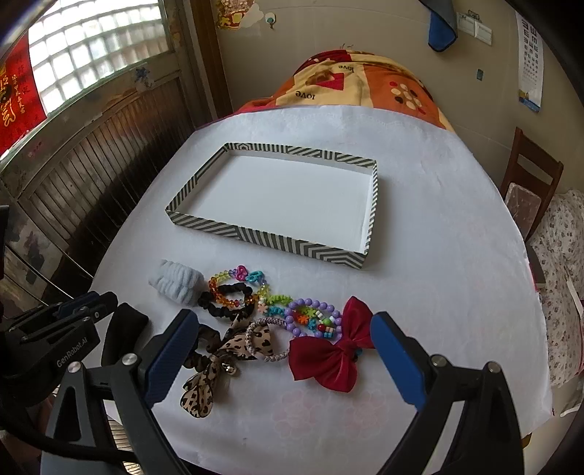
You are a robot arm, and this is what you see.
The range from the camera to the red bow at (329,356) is 21.2 centimetres.
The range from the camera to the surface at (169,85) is 50.6 centimetres.
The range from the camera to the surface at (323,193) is 37.9 centimetres.
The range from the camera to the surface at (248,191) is 39.8 centimetres.
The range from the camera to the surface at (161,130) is 55.4 centimetres.
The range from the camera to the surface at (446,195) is 36.1 centimetres.
